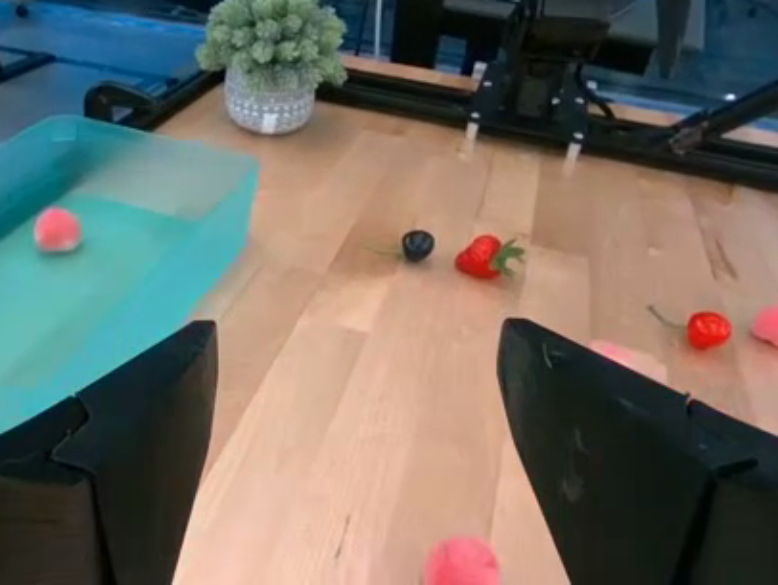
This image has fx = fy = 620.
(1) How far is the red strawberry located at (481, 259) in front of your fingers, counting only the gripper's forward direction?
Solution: 33.5 centimeters
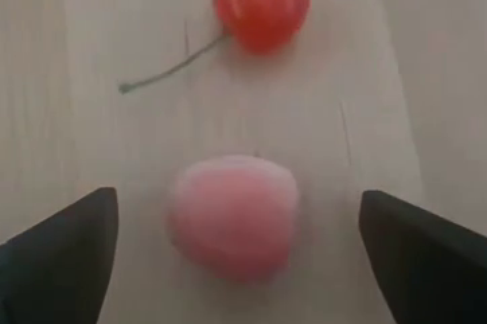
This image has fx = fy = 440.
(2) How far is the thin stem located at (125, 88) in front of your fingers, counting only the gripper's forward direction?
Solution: 3.2 centimeters
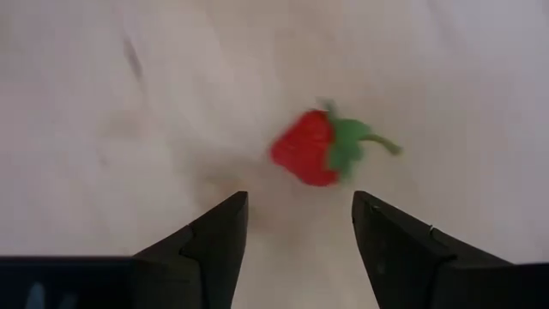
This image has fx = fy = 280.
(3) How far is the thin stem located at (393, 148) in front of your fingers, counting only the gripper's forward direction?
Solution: 2.9 centimeters
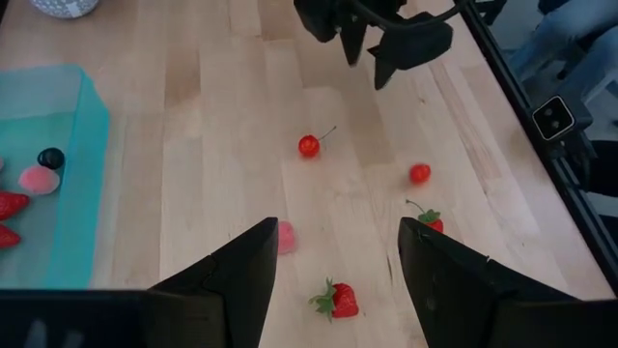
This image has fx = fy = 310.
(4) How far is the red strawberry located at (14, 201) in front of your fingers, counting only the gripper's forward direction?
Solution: 20.4 centimeters
